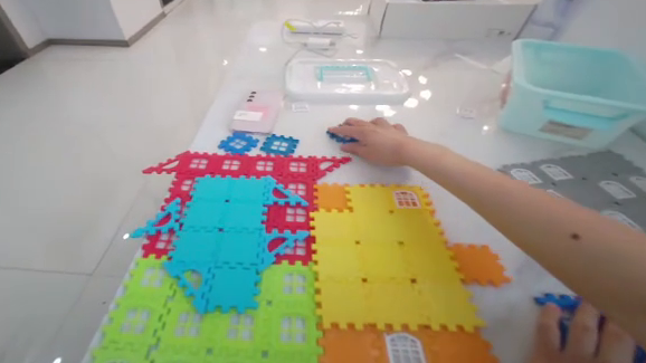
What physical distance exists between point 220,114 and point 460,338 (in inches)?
18.69

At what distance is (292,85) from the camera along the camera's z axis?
64.8 cm

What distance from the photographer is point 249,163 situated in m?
0.507

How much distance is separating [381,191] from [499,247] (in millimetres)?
143

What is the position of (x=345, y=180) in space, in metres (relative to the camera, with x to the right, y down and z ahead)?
(0.030, -0.005, 0.498)

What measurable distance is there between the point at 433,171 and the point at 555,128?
0.276 metres

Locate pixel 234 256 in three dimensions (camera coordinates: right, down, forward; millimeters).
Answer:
(-97, 102, 407)

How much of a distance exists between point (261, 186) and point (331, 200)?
0.305 feet

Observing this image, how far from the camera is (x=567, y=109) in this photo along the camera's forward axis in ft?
1.690

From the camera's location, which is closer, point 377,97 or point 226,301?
point 226,301

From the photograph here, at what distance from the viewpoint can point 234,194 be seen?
0.463m

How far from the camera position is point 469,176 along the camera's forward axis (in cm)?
38.7

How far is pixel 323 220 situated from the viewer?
1.467 feet

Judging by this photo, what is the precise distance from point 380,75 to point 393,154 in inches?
13.53

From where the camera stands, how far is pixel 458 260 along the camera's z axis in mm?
428

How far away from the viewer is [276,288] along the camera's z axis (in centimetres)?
39.5

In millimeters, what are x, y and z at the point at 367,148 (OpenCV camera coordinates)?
(59, -60, 481)

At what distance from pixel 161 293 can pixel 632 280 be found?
1.237 feet

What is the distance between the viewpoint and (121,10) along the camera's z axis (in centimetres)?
192.2
